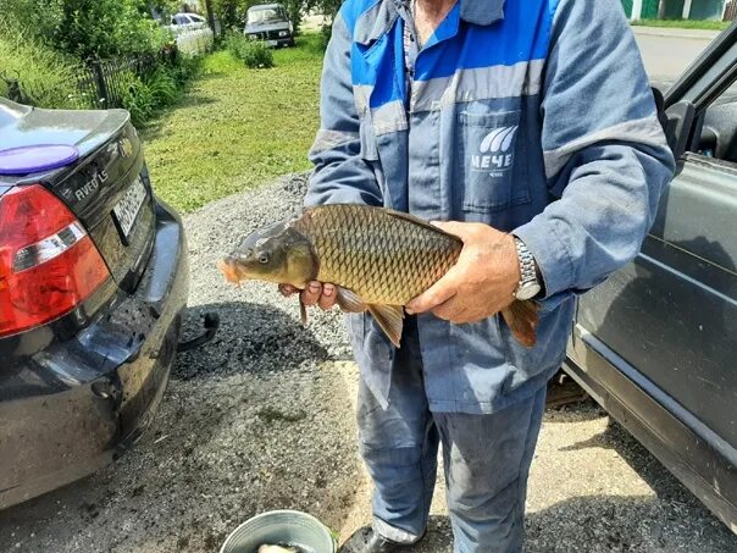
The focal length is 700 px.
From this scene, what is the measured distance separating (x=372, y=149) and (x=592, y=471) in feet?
6.07

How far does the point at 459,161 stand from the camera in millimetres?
1759

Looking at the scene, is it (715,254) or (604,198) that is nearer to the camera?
(604,198)

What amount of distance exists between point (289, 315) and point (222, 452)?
1343 millimetres

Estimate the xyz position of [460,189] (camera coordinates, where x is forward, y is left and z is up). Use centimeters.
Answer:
(180, -24, 22)

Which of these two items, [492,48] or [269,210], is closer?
[492,48]

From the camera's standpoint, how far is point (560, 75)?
62.6 inches

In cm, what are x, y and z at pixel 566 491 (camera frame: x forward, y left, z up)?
(288, -82, -89)

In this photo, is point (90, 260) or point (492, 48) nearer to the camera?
point (492, 48)

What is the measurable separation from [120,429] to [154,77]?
14.6m

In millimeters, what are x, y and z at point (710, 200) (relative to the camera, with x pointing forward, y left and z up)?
(2092, -1028, 227)

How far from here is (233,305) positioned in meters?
4.59

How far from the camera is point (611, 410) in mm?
2717

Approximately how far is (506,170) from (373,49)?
0.49 m

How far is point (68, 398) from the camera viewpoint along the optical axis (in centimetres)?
238

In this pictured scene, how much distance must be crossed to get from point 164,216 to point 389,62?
84.7 inches

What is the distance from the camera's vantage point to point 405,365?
218 cm

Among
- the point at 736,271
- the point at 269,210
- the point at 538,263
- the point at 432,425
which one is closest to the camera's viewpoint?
the point at 538,263

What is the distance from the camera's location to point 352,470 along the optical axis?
3.08 metres

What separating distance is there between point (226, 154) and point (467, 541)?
8.37 m

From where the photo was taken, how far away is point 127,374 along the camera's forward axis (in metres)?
2.59

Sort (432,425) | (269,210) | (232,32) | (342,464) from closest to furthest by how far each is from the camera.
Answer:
(432,425) → (342,464) → (269,210) → (232,32)

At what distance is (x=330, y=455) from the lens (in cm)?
317
